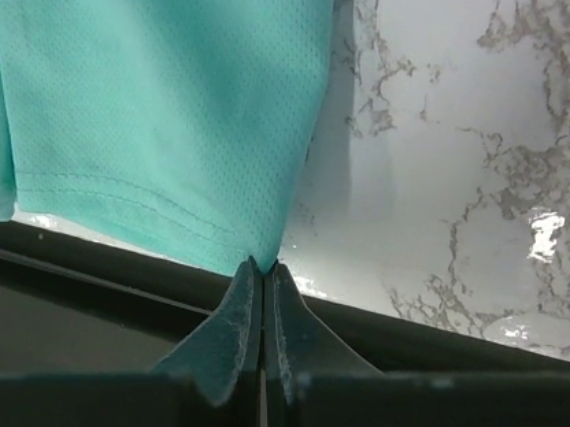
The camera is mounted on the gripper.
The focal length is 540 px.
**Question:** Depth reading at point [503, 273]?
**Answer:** 0.143 meters.

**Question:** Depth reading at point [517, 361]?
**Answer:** 0.153 meters.

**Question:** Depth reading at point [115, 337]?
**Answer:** 0.218 meters.

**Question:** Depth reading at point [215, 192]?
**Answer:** 0.145 meters.

